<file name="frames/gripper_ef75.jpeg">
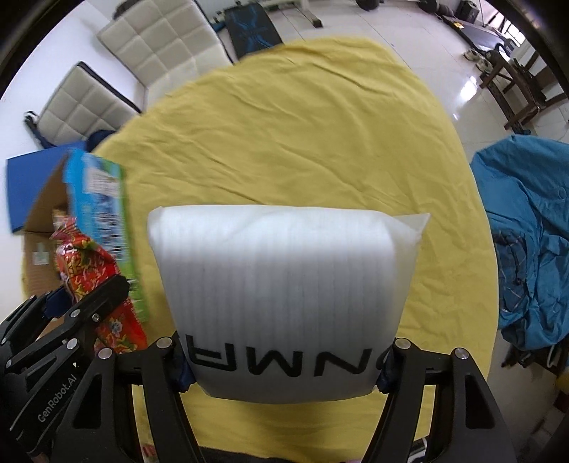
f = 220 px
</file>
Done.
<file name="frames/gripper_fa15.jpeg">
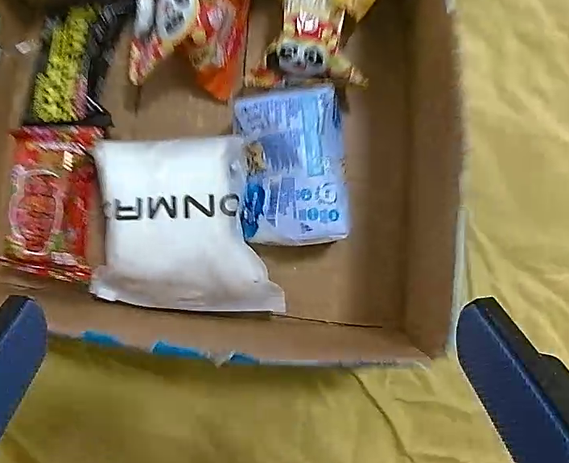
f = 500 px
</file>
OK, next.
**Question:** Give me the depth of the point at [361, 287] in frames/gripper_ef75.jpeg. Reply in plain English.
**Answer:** Maybe 6.3 centimeters.

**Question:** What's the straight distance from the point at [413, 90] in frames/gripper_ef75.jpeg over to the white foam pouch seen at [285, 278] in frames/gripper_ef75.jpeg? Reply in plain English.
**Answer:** They're about 31.5 centimeters apart.

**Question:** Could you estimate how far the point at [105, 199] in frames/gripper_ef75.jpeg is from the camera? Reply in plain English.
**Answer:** Its depth is about 23.5 centimeters.

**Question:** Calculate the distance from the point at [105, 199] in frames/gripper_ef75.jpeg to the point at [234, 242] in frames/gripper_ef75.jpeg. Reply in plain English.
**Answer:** It comes to 30.1 centimeters.

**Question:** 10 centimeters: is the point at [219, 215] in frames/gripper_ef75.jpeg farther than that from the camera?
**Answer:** Nope

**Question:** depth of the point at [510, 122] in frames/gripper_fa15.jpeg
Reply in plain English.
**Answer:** 32.2 centimeters or so.

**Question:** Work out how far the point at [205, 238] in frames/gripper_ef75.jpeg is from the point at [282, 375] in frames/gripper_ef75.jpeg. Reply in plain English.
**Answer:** ~5.6 centimeters

